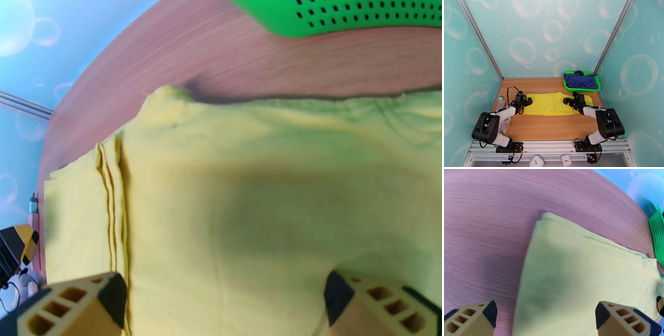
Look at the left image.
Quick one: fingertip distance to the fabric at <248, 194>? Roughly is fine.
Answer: 0.05 m
